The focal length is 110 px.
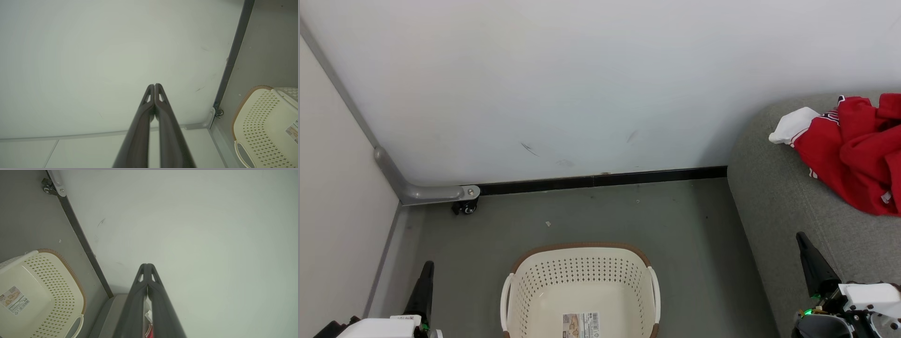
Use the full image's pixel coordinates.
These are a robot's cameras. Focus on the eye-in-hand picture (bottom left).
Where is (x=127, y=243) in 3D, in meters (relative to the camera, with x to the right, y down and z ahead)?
(-0.118, -0.036, 0.599)

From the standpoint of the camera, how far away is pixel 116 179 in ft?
1.463

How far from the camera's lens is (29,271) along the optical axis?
1.206 feet

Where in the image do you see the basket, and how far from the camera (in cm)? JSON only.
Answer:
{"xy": [50, 279], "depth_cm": 40.3}

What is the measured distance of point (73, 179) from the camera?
0.455 meters

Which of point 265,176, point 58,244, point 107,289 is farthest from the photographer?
point 107,289

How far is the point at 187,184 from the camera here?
41.4 cm

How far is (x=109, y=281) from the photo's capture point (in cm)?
76.5

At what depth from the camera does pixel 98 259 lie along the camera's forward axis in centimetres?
70.2

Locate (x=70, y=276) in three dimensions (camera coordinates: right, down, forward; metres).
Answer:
(-0.289, 0.094, 0.403)

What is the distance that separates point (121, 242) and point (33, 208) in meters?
0.376

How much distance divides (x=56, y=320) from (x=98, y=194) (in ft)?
1.673

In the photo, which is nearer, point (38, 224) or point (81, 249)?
point (38, 224)

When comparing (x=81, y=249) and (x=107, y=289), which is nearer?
(x=81, y=249)

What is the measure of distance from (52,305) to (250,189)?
833mm

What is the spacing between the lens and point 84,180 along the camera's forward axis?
1.489 ft

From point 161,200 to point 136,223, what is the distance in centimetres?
15.3

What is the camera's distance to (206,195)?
413 mm
